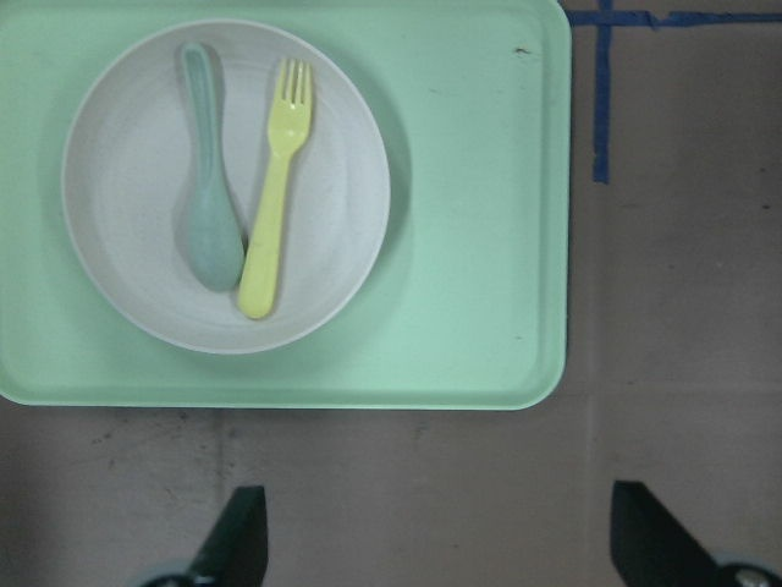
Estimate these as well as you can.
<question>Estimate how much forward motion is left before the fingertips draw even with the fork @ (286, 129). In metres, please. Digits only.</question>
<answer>0.218</answer>
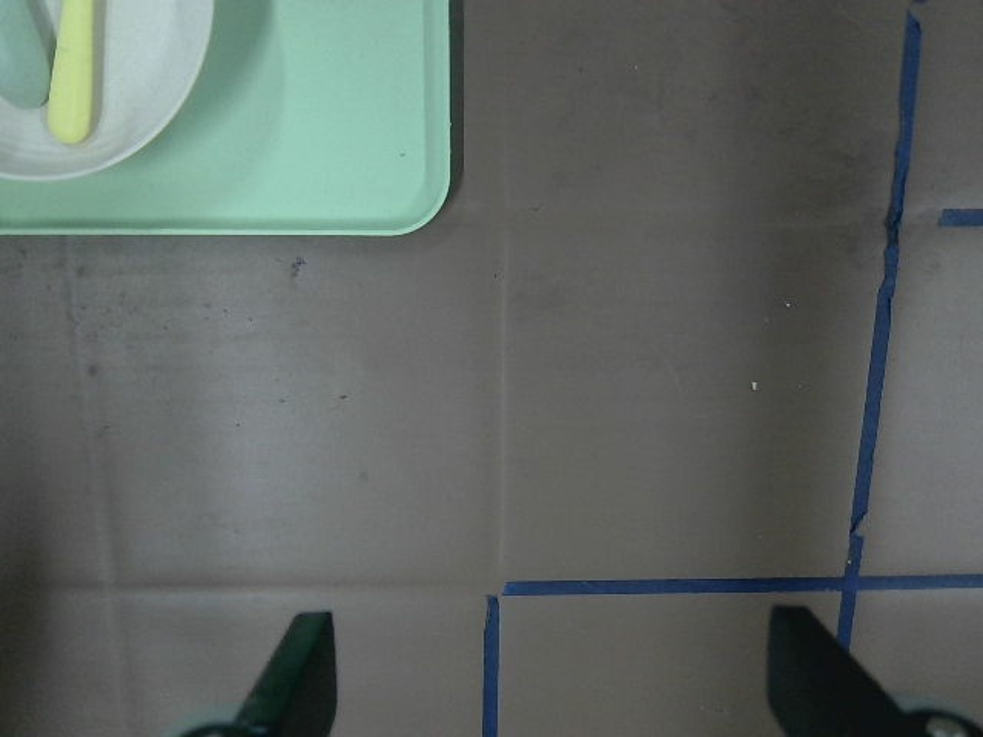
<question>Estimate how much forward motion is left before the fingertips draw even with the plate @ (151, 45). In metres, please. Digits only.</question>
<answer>0.255</answer>
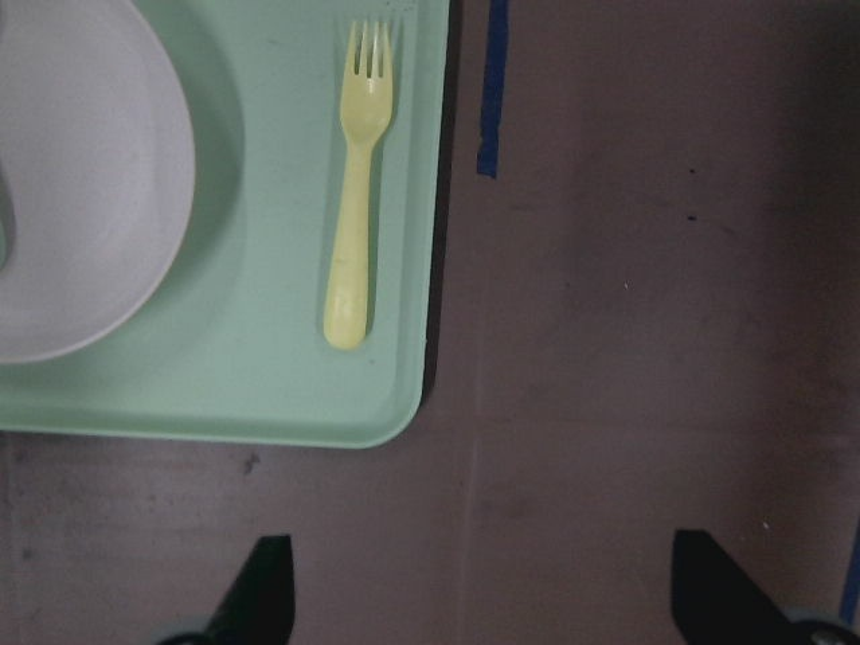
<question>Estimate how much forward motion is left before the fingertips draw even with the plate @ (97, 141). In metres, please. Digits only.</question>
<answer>0.164</answer>
